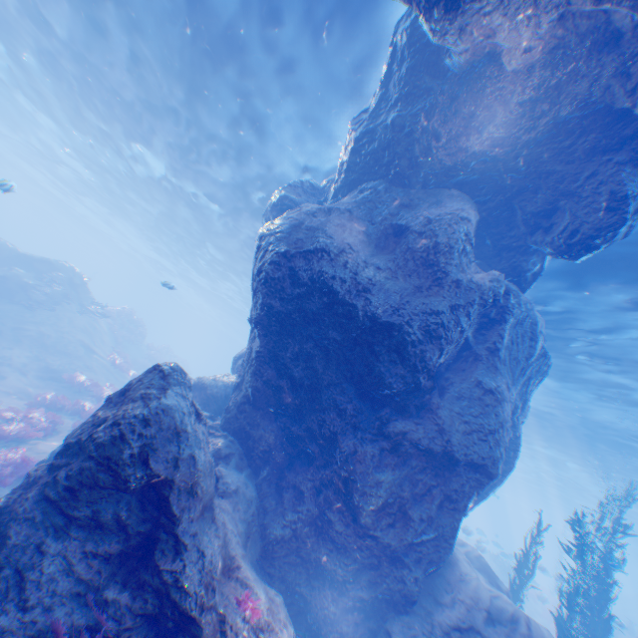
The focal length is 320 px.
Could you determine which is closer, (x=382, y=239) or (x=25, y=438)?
(x=382, y=239)

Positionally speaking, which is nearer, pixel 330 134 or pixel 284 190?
pixel 284 190

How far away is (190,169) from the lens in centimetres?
1886

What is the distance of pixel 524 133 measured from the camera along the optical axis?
623 cm

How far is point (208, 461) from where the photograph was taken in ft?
17.2

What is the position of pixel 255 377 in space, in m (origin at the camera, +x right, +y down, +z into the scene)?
(-1.49, 1.37, 7.48)

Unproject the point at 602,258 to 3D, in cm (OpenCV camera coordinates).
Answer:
(883, -188, 993)

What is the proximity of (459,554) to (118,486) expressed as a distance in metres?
7.30

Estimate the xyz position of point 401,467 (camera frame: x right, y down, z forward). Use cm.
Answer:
(165, 298, 641)

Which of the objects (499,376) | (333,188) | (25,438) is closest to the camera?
(499,376)

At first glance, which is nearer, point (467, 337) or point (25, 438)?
point (467, 337)

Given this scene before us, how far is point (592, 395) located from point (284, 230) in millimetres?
18819

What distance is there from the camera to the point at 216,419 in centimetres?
880

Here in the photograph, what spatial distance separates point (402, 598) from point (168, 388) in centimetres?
621

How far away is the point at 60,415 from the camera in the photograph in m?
12.3

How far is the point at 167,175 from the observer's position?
21.2 m

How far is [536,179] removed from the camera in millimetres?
6867

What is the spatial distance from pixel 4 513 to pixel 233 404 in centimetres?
428

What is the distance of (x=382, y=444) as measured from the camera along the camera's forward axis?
21.3 feet

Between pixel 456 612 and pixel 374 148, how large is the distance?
10350 millimetres

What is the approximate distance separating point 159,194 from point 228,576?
26.5 metres

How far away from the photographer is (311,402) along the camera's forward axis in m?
7.14

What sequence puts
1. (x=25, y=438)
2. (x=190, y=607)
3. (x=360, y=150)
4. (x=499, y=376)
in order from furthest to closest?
(x=25, y=438)
(x=360, y=150)
(x=499, y=376)
(x=190, y=607)
